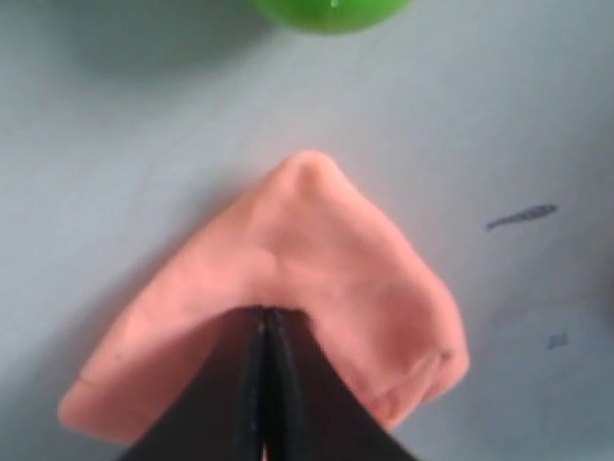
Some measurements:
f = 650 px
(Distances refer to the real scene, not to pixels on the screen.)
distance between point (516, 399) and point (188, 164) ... 8.5cm.
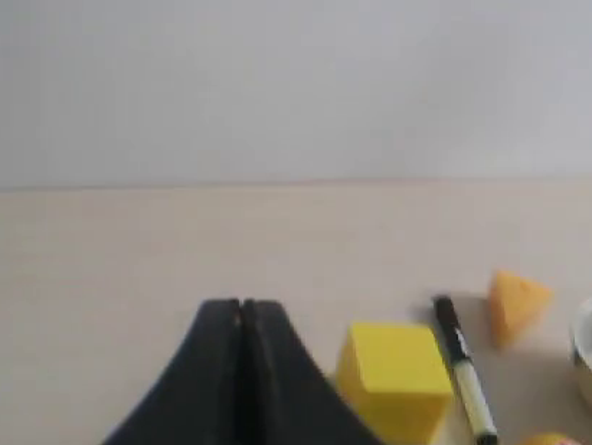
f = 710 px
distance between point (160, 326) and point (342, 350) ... 14.4cm.
